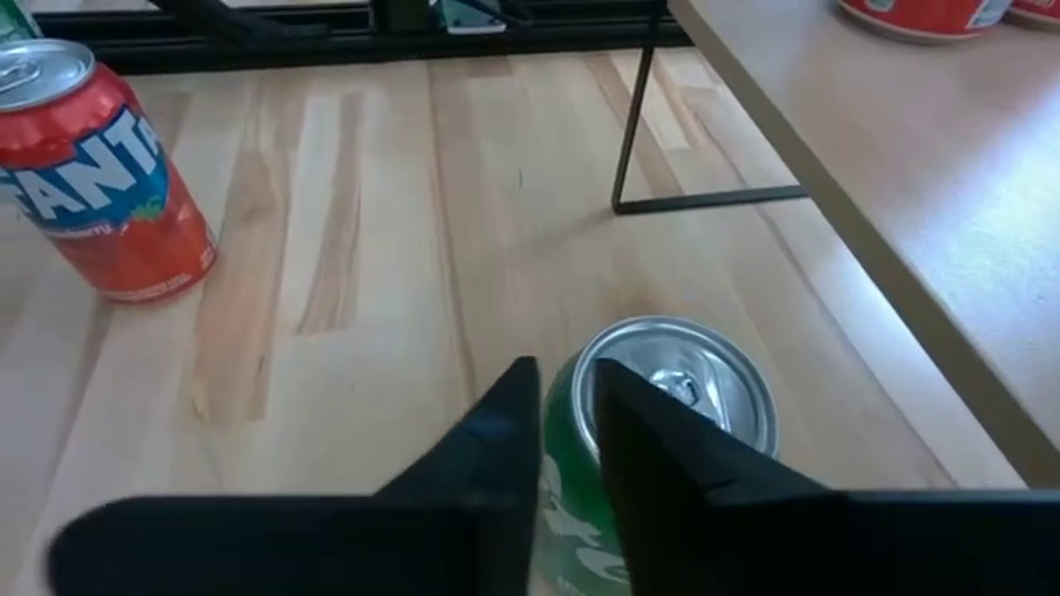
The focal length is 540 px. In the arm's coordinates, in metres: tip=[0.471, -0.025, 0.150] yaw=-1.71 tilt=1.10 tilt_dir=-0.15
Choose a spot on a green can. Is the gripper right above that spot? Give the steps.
Green can: at (671, 350)
Spot straight below the gripper: (566, 456)
Error right in the picture ≈ 0.029 m
Error up in the picture ≈ 0.025 m
Picture right, in the arm's axes = (cos(yaw), sin(yaw)) = (cos(-1.71), sin(-1.71)) = (-0.139, -0.990)
Picture up, in the arm's axes = (-sin(yaw), cos(yaw)) = (0.990, -0.139)
Move = error right × picture right + error up × picture up = 0.029 × (-0.139, -0.990) + 0.025 × (0.990, -0.139) = (0.021, -0.032) m
Goal = tip + move = (0.471, -0.025) + (0.021, -0.032) = (0.492, -0.057) m
Length of the move = √(0.021² + (-0.032)²) = 0.038 m
Lined up (within 0.02 m)? 0.038 ≥ 0.02, so no
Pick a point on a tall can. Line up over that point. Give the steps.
Tall can: at (90, 179)
Spot straight below the gripper: (566, 456)
Error right in the picture ≈ -0.197 m
Error up in the picture ≈ 0.130 m
Picture right, in the arm's axes = (cos(yaw), sin(yaw)) = (cos(-1.71), sin(-1.71)) = (-0.139, -0.990)
Picture up, in the arm's axes = (-sin(yaw), cos(yaw)) = (0.990, -0.139)
Move = error right × picture right + error up × picture up = -0.197 × (-0.139, -0.990) + 0.130 × (0.990, -0.139) = (0.156, 0.177) m
Goal = tip + move = (0.471, -0.025) + (0.156, 0.177) = (0.627, 0.152) m
Length of the move = √(0.156² + 0.177²) = 0.236 m
Already lined up (within 0.02 m)? 0.236 ≥ 0.02, so no
